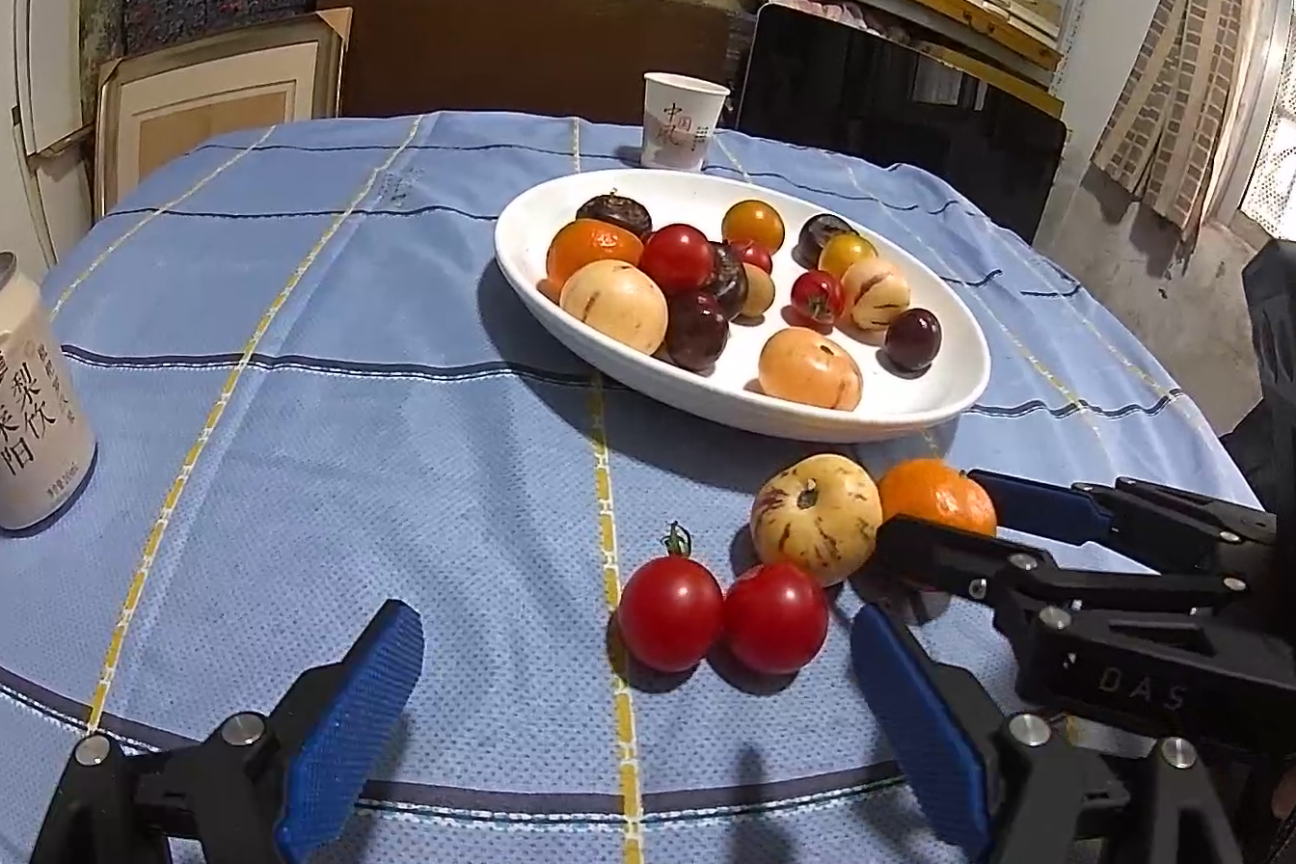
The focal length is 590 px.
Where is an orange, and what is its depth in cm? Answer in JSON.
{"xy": [582, 243], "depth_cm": 24.2}
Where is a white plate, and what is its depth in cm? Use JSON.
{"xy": [689, 195], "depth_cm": 36.7}
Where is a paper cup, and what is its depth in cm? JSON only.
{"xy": [684, 108], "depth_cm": 42.3}
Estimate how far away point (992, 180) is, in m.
1.29
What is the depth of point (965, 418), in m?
0.28
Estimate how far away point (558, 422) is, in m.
0.22
